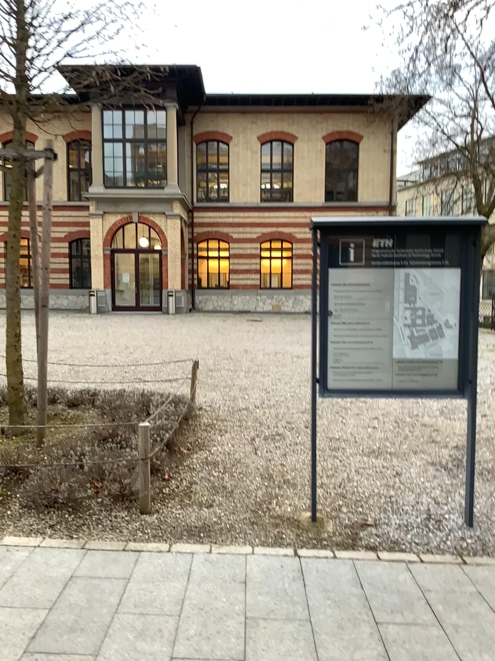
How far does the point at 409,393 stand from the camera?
3.56m

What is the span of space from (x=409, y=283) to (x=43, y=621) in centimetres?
275

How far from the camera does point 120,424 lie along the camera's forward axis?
4.96 m

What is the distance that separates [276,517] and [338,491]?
68cm

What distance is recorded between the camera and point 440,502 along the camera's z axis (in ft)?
12.9

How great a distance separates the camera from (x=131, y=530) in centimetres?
338

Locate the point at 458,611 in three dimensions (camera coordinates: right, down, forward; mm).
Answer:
(1007, 1339, 2645)

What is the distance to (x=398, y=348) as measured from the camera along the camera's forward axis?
361cm

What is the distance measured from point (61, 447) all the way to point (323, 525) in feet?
7.01

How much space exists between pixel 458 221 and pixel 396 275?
504mm

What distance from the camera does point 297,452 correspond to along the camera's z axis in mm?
4851

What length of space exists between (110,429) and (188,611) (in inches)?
98.8

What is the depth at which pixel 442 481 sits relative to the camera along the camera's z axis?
4274mm

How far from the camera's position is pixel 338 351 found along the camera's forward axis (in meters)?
3.61

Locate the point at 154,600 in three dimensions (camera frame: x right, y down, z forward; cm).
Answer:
(-44, 128, 263)

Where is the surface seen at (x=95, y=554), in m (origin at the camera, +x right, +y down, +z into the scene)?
(-0.85, 1.24, 3.08)

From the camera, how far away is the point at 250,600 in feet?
8.72

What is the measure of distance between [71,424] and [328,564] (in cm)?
272
